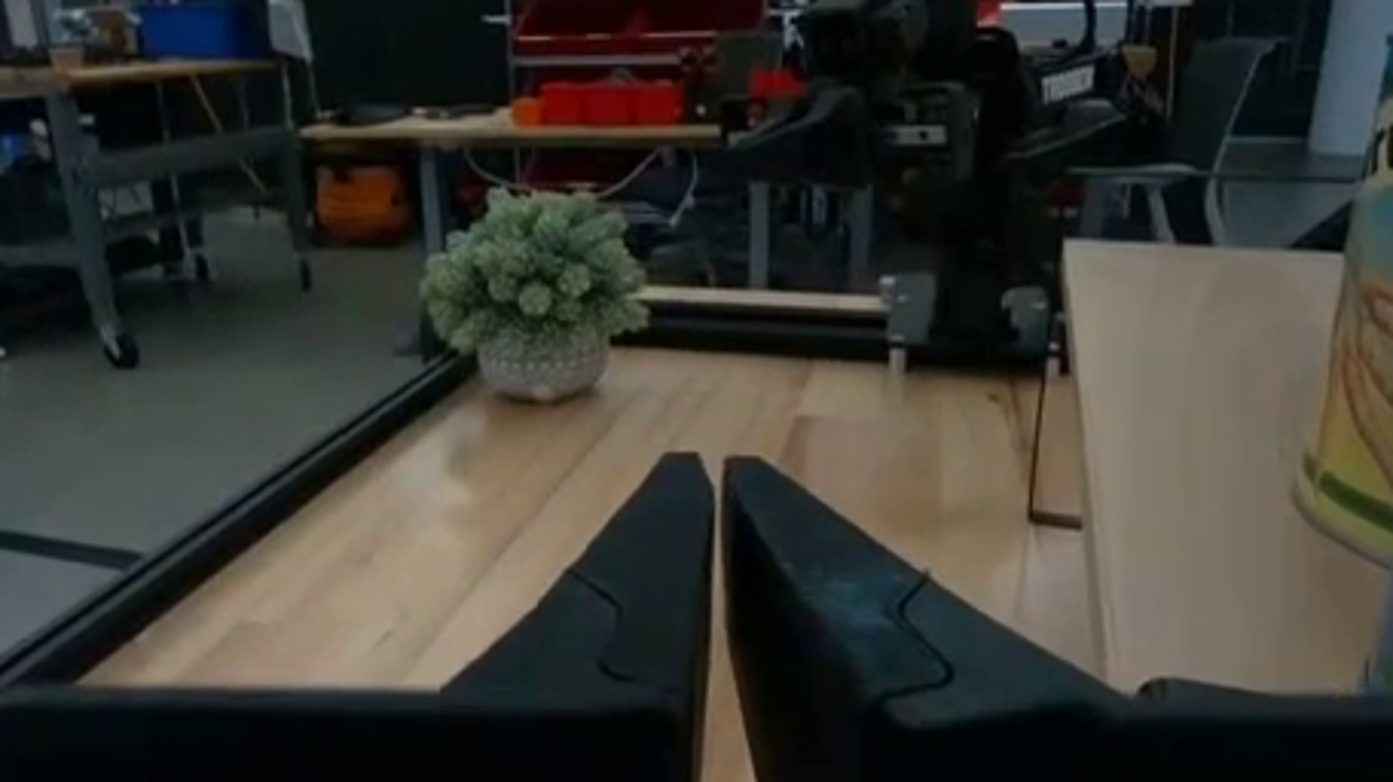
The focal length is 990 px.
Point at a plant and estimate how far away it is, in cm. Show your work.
Location: (530, 285)
Endpoints: (426, 271), (639, 271)
Apparent size = 639 - 426 = 213 px
Real size ≈ 14.4 cm
Distance from the camera = focal length × real size / apparent size = 990 × 14.4 / 213 = 66.9 cm
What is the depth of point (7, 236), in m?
3.753
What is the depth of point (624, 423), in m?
0.667
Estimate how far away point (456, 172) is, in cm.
422.5
